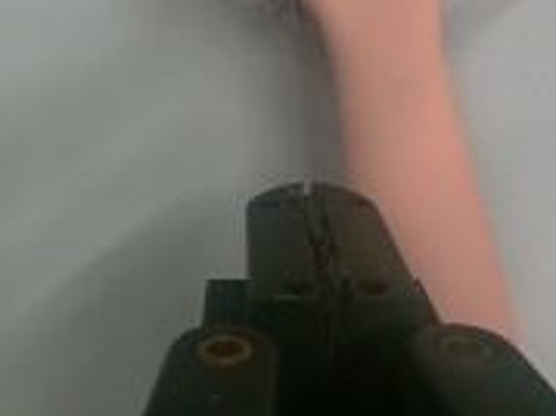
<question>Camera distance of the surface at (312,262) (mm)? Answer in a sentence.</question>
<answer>The camera is separated from the surface at (312,262) by 86 millimetres.</answer>
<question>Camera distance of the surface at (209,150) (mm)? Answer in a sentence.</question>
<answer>The camera is separated from the surface at (209,150) by 142 millimetres.</answer>
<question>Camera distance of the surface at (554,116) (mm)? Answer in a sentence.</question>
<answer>The camera is separated from the surface at (554,116) by 142 millimetres.</answer>
